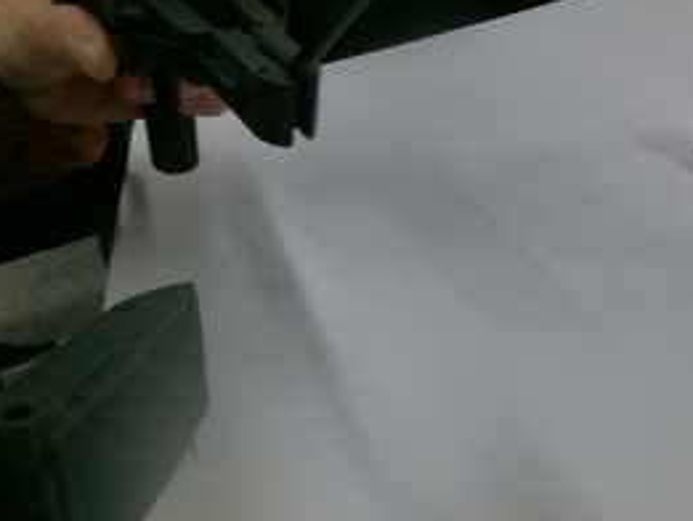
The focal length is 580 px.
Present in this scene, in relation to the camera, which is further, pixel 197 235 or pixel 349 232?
pixel 197 235

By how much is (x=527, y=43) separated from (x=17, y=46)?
355mm

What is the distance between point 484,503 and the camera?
16.7 cm

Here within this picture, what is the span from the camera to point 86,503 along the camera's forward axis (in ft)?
0.21

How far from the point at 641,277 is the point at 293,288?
0.501ft

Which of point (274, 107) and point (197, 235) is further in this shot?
point (197, 235)

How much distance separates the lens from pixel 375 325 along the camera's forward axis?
0.24 m

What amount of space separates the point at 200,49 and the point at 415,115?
21.8 cm

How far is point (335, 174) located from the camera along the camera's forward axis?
0.35 meters

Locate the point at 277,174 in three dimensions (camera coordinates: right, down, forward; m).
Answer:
(-0.042, -0.054, 0.369)

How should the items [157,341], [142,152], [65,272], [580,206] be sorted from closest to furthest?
[157,341], [580,206], [142,152], [65,272]

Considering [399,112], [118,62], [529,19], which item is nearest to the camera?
[118,62]

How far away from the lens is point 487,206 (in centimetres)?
28.9

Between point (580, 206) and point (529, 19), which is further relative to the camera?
point (529, 19)

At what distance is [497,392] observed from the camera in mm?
197

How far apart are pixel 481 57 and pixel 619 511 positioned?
380 mm

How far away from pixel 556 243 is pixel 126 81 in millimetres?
192

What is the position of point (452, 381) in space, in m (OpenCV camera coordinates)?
(0.039, 0.044, 0.206)

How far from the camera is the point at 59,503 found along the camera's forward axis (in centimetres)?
6.1

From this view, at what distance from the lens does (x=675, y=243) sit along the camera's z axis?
232 millimetres

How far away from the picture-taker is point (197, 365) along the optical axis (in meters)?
0.09

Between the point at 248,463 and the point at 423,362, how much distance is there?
0.233 ft

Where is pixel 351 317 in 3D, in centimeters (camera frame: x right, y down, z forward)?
(0.3, 2.4, 24.6)
